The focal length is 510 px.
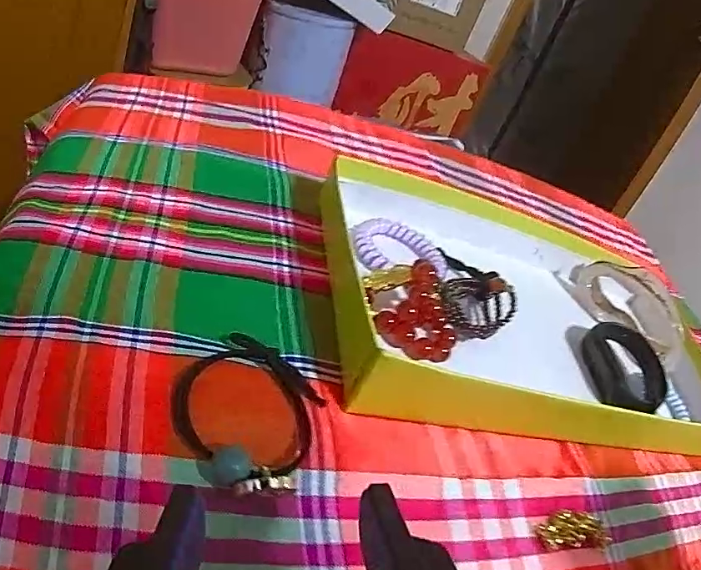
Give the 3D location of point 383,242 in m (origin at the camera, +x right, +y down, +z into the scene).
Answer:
(0.018, -0.024, 0.284)

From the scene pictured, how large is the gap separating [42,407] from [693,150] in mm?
2229

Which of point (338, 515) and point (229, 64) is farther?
point (229, 64)

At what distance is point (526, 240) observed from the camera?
33.8 cm

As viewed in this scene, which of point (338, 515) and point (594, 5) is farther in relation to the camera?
point (594, 5)

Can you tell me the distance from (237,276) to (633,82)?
2134mm

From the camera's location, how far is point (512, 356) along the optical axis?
0.258 meters

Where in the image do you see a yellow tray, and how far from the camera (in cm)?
(501, 403), 19.7 cm

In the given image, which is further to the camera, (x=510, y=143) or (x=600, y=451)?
(x=510, y=143)

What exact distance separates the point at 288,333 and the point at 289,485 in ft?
0.254

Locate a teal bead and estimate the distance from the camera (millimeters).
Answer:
(230,465), 144 millimeters

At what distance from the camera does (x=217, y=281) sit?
0.718ft

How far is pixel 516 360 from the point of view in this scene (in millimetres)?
257

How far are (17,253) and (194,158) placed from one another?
13.1cm

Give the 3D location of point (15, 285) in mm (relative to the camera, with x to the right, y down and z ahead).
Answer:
(-132, -4, 173)

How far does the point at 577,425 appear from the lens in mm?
216

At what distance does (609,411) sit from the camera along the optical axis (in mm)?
211

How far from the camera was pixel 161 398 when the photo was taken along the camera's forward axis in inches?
6.42

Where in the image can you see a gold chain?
[572,528]

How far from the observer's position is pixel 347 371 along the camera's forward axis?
0.196 metres
